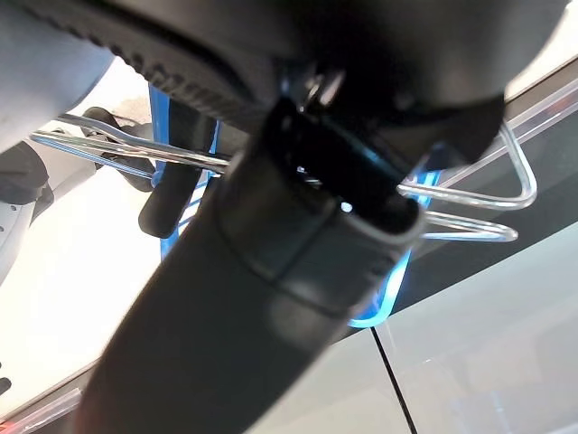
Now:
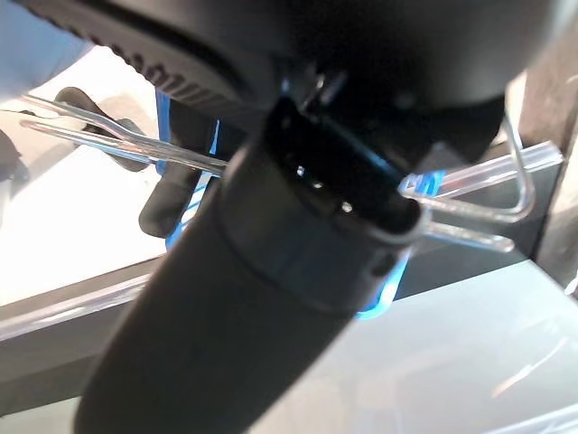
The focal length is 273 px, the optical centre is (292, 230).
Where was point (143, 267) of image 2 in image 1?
hidden
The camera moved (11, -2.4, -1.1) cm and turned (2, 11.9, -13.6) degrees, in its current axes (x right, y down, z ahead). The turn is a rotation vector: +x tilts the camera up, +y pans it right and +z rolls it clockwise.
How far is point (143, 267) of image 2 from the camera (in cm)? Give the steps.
Same point in image 1: hidden, so can't triangulate
Depth ≈ 58.7 cm
